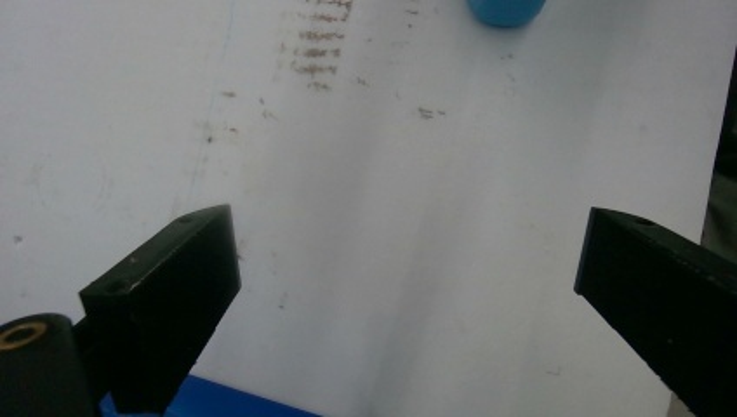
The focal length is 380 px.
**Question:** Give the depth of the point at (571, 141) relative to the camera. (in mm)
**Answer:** About 219 mm.

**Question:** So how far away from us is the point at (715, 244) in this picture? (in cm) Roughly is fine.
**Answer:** About 21 cm.

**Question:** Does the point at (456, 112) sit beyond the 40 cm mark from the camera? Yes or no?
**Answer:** No.

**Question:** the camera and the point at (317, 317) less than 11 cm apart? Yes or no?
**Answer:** No.

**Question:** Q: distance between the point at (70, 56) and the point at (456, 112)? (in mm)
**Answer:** About 264 mm.

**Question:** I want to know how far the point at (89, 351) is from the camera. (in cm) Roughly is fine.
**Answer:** About 6 cm.

